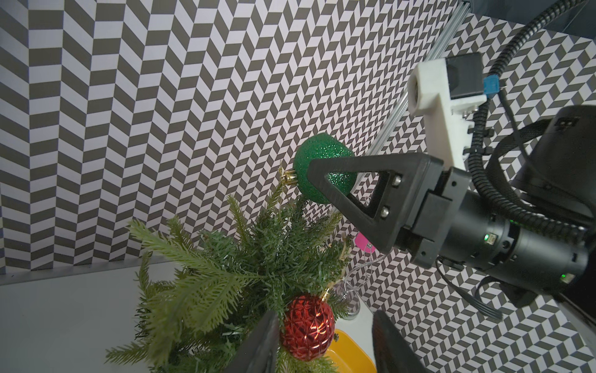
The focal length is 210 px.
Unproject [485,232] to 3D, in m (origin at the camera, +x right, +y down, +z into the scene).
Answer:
(0.121, 0.022, 0.146)

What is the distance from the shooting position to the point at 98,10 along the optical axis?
25.7cm

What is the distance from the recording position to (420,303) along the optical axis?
2.348 ft

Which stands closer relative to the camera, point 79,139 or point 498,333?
point 79,139

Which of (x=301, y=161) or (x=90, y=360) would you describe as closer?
(x=301, y=161)

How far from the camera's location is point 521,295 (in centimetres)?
16.1

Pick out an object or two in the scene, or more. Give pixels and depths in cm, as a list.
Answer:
- green glitter ornament (317, 151): 16.6 cm

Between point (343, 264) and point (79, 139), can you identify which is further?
point (79, 139)

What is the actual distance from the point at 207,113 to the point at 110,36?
0.15 metres

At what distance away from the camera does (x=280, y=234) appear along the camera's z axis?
0.21 m

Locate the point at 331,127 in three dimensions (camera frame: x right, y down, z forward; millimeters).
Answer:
(57, -196, 624)

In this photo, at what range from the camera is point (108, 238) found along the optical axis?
425mm

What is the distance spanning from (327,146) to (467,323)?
76.2 cm

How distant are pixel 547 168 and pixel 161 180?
0.54 metres

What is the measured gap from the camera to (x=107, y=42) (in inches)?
10.78

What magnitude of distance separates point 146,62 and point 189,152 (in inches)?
5.99

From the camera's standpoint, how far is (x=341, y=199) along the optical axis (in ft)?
0.48

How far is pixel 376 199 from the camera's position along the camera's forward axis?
168 mm
